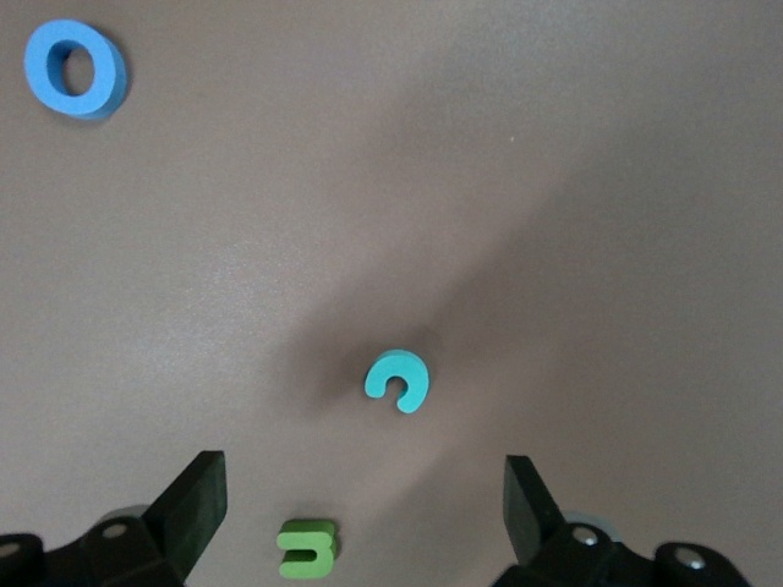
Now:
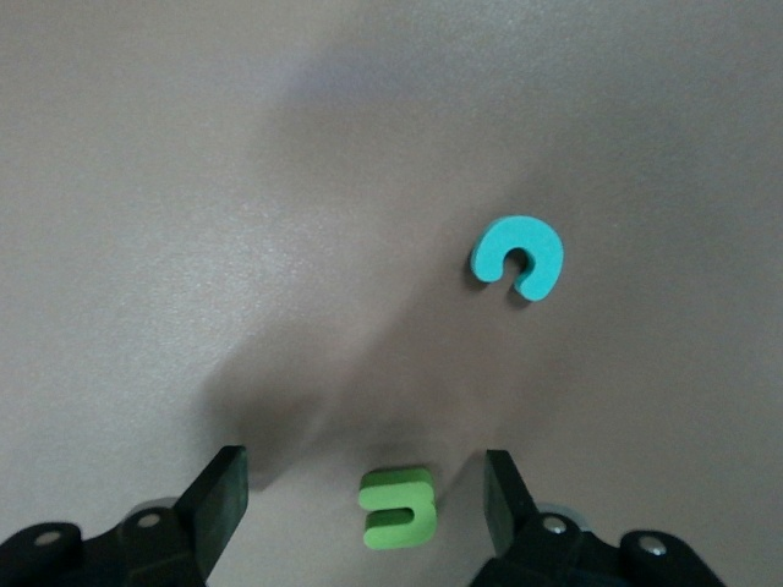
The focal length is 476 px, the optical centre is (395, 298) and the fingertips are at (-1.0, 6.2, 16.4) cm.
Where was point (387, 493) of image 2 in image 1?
[298, 538]
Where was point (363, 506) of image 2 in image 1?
[280, 546]
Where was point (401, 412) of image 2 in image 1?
[313, 480]
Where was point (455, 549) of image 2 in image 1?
[350, 582]
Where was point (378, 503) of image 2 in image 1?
[291, 544]
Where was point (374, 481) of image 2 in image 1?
[290, 527]
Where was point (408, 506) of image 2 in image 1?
[313, 549]
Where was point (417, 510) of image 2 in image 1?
[319, 552]
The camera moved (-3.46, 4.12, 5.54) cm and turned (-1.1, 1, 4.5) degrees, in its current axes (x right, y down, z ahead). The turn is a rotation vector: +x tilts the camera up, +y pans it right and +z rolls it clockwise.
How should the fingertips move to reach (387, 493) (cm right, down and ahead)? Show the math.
In image 1: (298, 538)
Lens distortion: small
With the camera's turn undone = (298, 538) rotated by (1.1, -1, -4.5) degrees = (309, 535)
Parallax in x = 309 − 387 = -78 px
Pixels from centre = 309 − 395 = -86 px
Depth = (focal length × move right − pixels from centre × move ahead) / parallax = (476 × (-3.46) − (-86) × 5.54) / (-78) = (-1646.96 − (-476.44)) / (-78) = -1170.52 / (-78) = 15.0 cm
Right of the camera = (x − centre x) × depth / focal length = (387 − 395) × 15.0 / 476 = -0.3 cm
Down from the camera = (y − centre y) × depth / focal length = (493 − 298) × 15.0 / 476 = 6.1 cm
From the fingertips = (right, down, depth) − fingertips = (-0.3, 6.1, 15.0) − (-1.0, 6.2, 16.4) = (0.7, -0.1, -1.4) cm
If I closed now, would that point be between the fingertips? yes
